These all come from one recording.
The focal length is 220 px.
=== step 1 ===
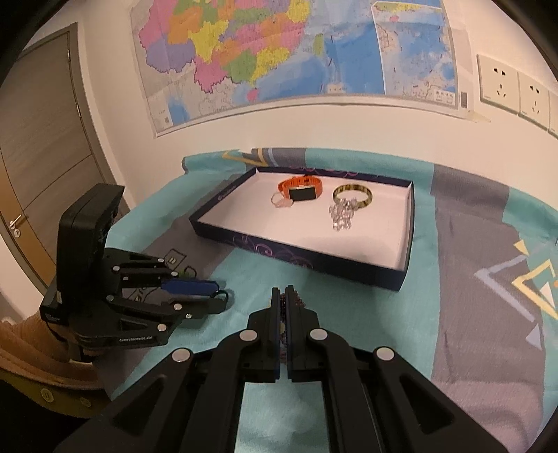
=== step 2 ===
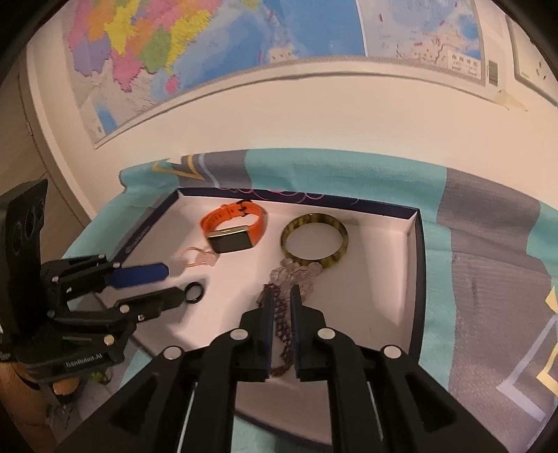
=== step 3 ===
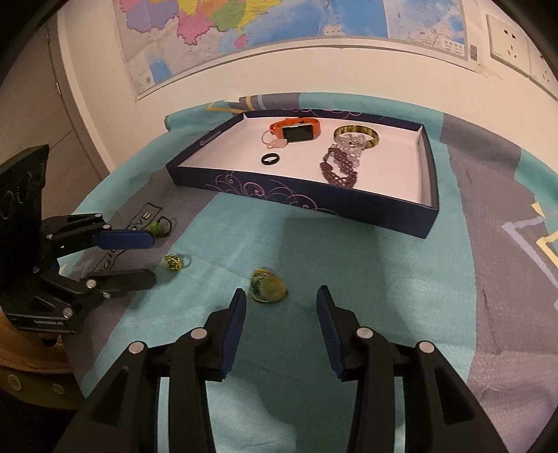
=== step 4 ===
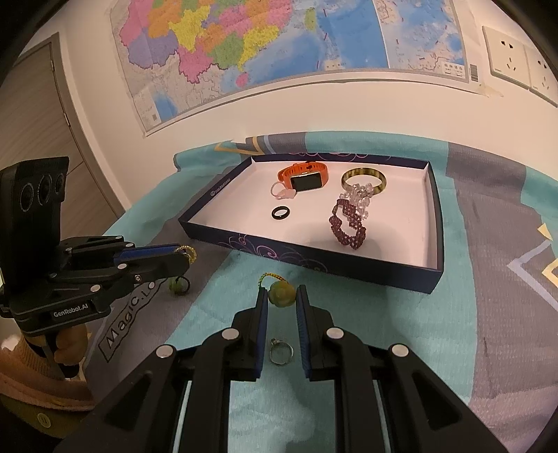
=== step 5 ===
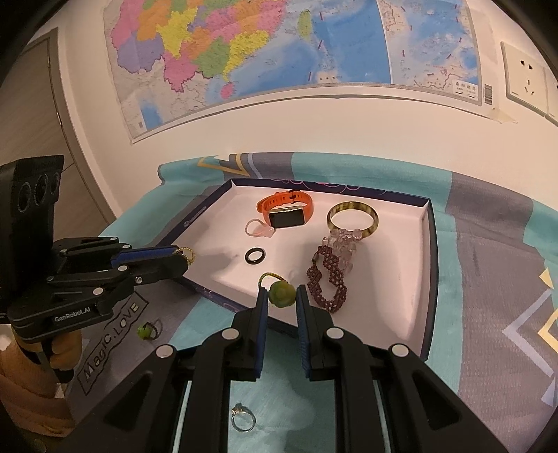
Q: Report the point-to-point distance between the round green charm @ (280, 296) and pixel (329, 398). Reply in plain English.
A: roughly 8.6 cm
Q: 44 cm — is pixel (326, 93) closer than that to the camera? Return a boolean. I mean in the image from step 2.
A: true
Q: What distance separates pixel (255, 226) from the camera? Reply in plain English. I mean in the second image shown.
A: I'd estimate 19.8 cm.
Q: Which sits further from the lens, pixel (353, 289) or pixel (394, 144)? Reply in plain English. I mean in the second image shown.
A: Pixel (394, 144) is further.
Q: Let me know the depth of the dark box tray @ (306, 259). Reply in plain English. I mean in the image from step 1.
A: Depth: 22.2 cm.
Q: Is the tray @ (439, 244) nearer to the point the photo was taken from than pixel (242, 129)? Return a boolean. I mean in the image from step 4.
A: true
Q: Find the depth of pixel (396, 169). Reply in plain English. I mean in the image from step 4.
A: It's 25.4 cm away.
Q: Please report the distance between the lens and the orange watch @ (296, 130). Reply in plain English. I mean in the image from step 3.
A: About 25.5 cm from the camera.
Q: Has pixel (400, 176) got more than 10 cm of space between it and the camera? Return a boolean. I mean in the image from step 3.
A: true
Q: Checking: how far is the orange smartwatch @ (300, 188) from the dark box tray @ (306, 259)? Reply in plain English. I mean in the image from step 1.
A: roughly 14.2 cm
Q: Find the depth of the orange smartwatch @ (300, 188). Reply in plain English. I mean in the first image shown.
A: 32.2 cm, roughly.
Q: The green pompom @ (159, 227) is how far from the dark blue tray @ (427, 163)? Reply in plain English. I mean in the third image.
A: 28.5 cm
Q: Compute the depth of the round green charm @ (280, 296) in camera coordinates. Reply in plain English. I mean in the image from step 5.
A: About 12.3 cm.
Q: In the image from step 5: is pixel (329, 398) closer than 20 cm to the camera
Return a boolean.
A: true
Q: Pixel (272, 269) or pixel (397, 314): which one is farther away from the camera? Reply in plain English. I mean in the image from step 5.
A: Pixel (272, 269), I'd say.
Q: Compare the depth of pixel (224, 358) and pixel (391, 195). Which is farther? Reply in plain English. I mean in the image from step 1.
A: Pixel (391, 195), by depth.
